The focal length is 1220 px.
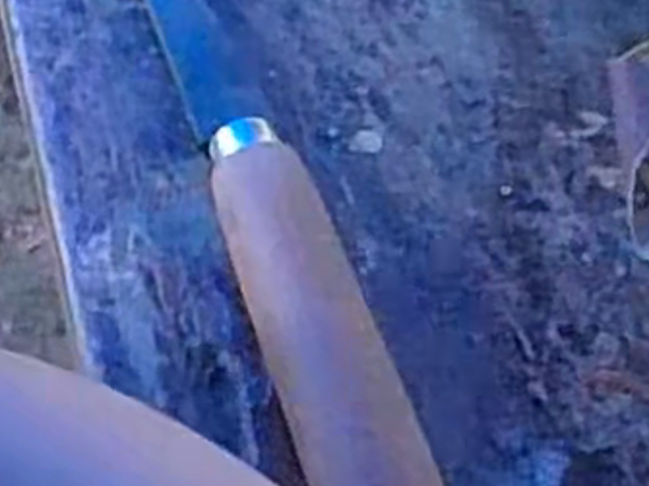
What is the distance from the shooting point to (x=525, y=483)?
1.118 feet

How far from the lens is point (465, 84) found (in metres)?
0.415

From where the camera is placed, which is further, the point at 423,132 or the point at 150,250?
the point at 423,132

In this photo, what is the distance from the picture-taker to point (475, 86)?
1.363 feet

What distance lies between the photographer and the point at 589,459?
346 mm

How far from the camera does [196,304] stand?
35.8cm

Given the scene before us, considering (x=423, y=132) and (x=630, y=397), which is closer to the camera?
(x=630, y=397)

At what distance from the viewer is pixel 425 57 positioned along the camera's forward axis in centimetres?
42.1

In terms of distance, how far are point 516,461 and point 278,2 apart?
0.179 metres

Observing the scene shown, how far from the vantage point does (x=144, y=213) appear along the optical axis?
37.2cm

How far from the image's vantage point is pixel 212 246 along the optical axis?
1.203 ft

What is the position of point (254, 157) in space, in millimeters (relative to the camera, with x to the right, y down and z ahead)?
(-21, -25, 359)

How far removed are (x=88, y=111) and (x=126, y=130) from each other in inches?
0.59

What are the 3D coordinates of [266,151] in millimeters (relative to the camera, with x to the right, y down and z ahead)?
(-17, -27, 359)

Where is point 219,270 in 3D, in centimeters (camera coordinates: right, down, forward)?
(-3.1, 0.8, 36.3)

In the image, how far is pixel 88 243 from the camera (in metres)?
0.364

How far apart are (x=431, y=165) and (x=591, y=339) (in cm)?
7.5

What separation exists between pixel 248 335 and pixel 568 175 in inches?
4.73

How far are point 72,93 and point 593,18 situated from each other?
7.35 inches

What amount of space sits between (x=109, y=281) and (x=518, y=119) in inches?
5.84
